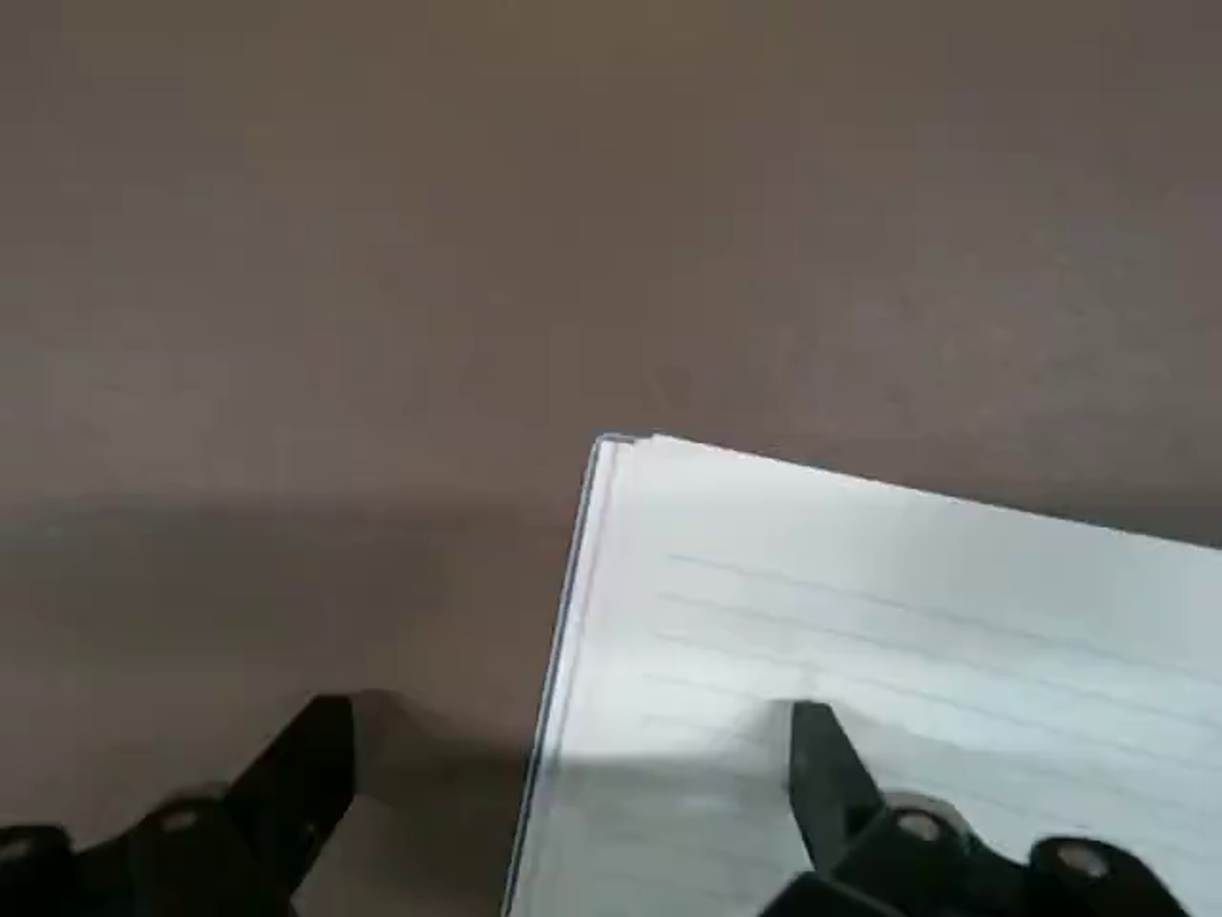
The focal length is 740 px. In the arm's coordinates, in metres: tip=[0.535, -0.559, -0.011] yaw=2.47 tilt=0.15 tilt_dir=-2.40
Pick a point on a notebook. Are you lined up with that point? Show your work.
Notebook: pixel (1016, 667)
Spot straight below the gripper: (575, 709)
Gap right in the picture ~ 0.085 m
Gap up in the picture ~ 0.012 m
Picture right, in the arm's axes = (cos(yaw), sin(yaw)) = (cos(2.47), sin(2.47)) = (-0.783, 0.622)
Picture up, in the arm's axes = (-sin(yaw), cos(yaw)) = (-0.622, -0.783)
Move = gap right * picture right + gap up * picture up = 0.085 * (-0.783, 0.622) + 0.012 * (-0.622, -0.783) = (-0.074, 0.043) m
Target = tip + move = (0.535, -0.559) + (-0.074, 0.043) = (0.461, -0.516) m
Length of the move = sqrt((-0.074)**2 + 0.043**2) = 0.086 m
Lined up (within 0.02 m)? 0.086 >= 0.02, so no
